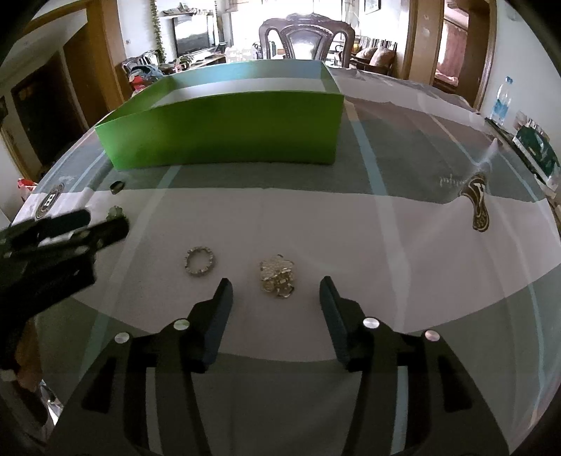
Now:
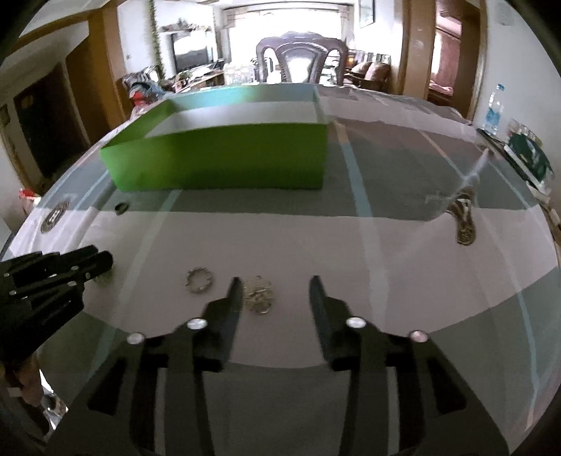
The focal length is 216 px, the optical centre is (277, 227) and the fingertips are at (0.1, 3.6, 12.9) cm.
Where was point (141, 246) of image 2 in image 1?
[136, 225]
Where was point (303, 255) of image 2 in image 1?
[315, 234]
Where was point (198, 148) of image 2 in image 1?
[202, 117]
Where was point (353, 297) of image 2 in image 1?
[374, 280]
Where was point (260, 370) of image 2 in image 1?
[267, 363]
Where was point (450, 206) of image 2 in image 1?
[466, 189]
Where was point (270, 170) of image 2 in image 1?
[278, 141]
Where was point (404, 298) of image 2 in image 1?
[425, 282]
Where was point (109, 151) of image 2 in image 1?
[105, 126]
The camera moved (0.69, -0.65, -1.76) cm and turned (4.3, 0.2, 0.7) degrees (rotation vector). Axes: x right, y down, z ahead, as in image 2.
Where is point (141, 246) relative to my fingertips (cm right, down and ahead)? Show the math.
Same point in image 1: (136, 225)
Lens distortion: too large to triangulate
Estimated depth ≈ 18.3 cm
Right of the camera ≈ -13.5 cm
Down from the camera ≈ 1.8 cm
Offset = (right, down, depth) - fingertips = (-13.5, 1.8, 18.3) - (0.1, 3.6, 12.9) = (-13.6, -1.8, 5.4) cm
Between the fingers? no
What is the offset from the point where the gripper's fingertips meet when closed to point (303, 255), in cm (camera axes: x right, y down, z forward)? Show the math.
Same point in image 1: (315, 234)
Lens distortion: small
With the camera's turn undone = (315, 234) rotated by (-4.3, -0.2, -0.7) degrees = (315, 250)
Disparity in x = 315 - 303 = 12 px
Pixels from centre = 315 - 277 = 38 px
Depth = (focal length * move right - pixels from centre * move ahead) / disparity = (216 * 0.69 - 38 * (-1.76)) / 12 = (149.04 - (-66.88)) / 12 = 215.92 / 12 = 18.0 cm
Right of the camera = (x - centre x) * depth / focal length = (303 - 277) * 18.0 / 216 = 2.2 cm
Down from the camera = (y - centre y) * depth / focal length = (255 - 227) * 18.0 / 216 = 2.3 cm
Offset = (right, down, depth) - fingertips = (2.2, 2.3, 18.0) - (0.1, 3.6, 12.9) = (2.1, -1.3, 5.1) cm
Between the fingers? no
